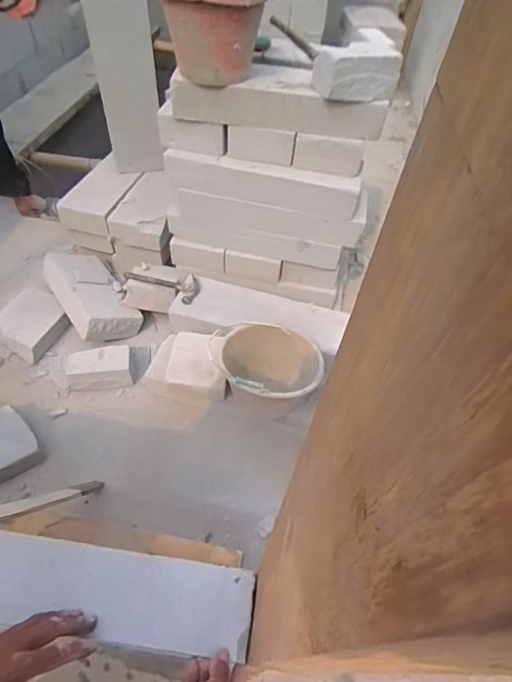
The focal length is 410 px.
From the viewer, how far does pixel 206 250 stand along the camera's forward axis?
1.497 metres

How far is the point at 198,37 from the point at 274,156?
0.373 meters

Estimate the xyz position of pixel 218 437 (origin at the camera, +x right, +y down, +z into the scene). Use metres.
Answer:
(-0.116, 0.305, 1.290)

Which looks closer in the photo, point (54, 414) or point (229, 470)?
point (229, 470)

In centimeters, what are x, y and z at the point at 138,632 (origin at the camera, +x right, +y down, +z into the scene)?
(-14.3, 35.5, 49.5)

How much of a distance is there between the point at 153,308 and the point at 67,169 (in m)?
1.420

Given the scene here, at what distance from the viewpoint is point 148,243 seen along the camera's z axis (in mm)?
1630

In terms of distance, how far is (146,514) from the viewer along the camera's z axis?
1165 mm

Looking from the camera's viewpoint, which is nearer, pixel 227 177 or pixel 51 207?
pixel 227 177

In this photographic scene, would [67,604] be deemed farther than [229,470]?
No

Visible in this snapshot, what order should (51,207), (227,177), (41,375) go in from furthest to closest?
(51,207), (41,375), (227,177)

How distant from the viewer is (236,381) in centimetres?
110.6

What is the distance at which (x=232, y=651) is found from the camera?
19.15 inches

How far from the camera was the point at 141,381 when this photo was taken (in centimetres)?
142.0

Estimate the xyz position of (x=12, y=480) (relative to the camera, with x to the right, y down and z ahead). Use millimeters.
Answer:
(-717, 411, 1209)

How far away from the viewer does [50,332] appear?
153.2cm

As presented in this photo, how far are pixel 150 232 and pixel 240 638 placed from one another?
4.555 ft

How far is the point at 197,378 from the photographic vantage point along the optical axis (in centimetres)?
127.7

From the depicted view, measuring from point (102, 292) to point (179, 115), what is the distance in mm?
707

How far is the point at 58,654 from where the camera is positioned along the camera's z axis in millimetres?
434

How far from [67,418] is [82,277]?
22.44 inches

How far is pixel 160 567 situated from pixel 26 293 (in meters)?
1.435

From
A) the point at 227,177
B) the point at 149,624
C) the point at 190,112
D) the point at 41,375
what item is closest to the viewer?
the point at 149,624
